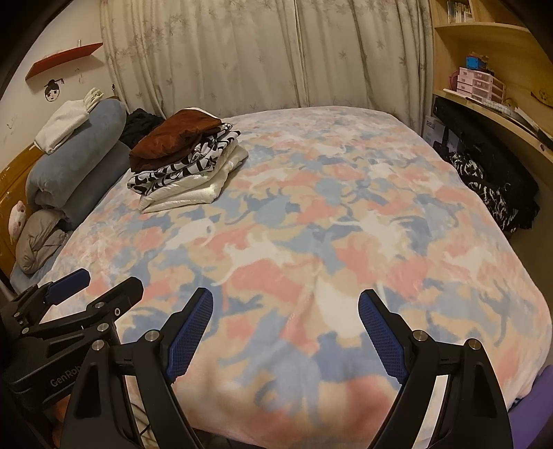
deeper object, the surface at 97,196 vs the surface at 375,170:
surface at 97,196
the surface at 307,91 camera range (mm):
1408
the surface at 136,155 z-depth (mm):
524
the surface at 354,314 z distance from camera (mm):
296
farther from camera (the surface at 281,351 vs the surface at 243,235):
surface at 243,235
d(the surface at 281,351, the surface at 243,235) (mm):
252
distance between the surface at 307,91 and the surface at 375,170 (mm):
1215
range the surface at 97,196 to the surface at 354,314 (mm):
1132
